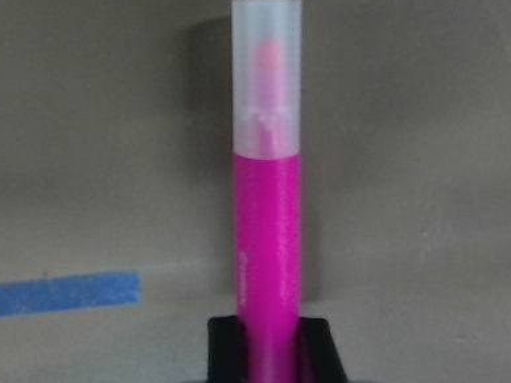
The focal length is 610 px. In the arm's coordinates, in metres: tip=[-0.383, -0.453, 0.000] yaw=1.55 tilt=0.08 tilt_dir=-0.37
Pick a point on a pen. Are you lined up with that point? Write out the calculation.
Pen: pixel (264, 21)
Going straight down, the gripper lands at: (267, 355)
Gap right in the image ≈ -0.001 m
Gap up in the image ≈ 0.086 m
Image right, in the arm's axes = (cos(yaw), sin(yaw)) = (cos(1.55), sin(1.55)) = (0.021, 1.000)
Image up, in the arm's axes = (-sin(yaw), cos(yaw)) = (-1.000, 0.021)
Move = gap right * image right + gap up * image up = -0.001 * (0.021, 1.000) + 0.086 * (-1.000, 0.021) = (-0.086, 0.001) m
Goal = tip + move = (-0.383, -0.453) + (-0.086, 0.001) = (-0.469, -0.452) m
Length of the move = sqrt((-0.086)^2 + 0.001^2) = 0.086 m
Lined up (within 0.02 m)? 0.086 >= 0.02, so no
